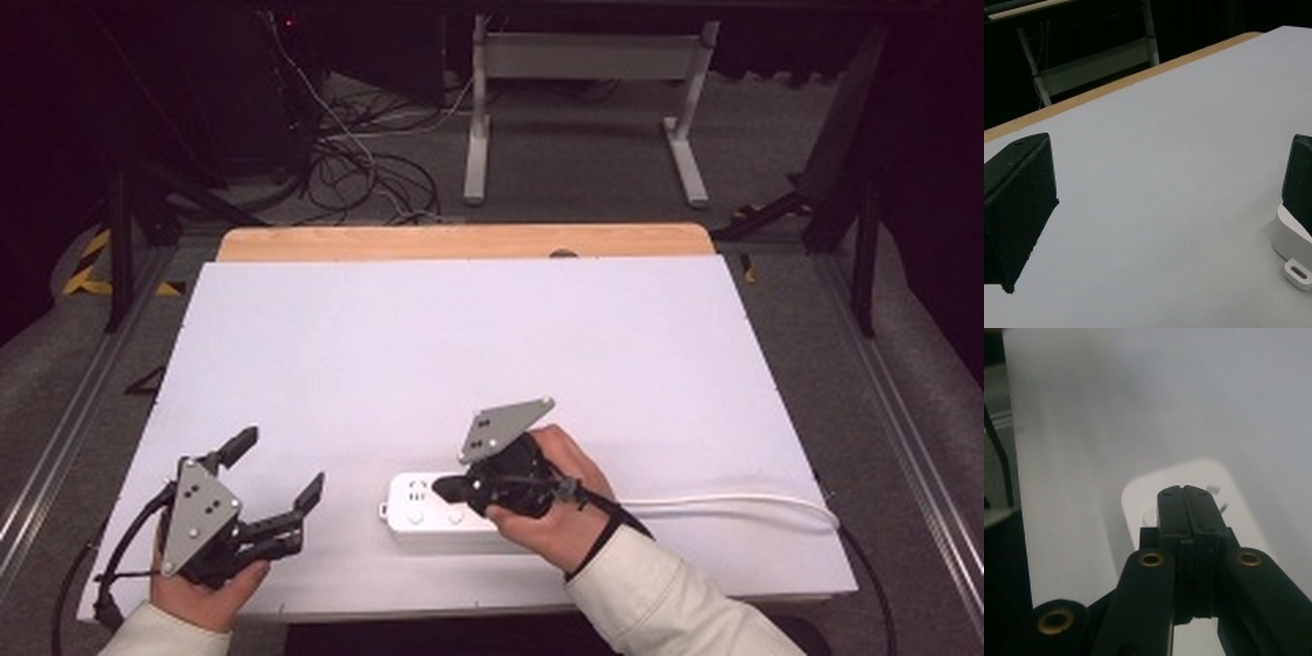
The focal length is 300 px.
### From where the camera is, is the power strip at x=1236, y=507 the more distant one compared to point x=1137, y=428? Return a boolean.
False

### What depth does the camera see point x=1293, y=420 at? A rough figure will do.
Roughly 24 cm.

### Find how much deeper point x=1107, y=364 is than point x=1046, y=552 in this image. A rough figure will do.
Close to 9 cm.

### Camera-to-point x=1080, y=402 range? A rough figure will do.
About 26 cm from the camera.

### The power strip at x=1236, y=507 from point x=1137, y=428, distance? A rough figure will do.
Just about 11 cm.

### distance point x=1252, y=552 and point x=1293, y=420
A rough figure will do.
Roughly 20 cm in a straight line.

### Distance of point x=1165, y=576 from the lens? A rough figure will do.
Roughly 6 cm from the viewpoint.

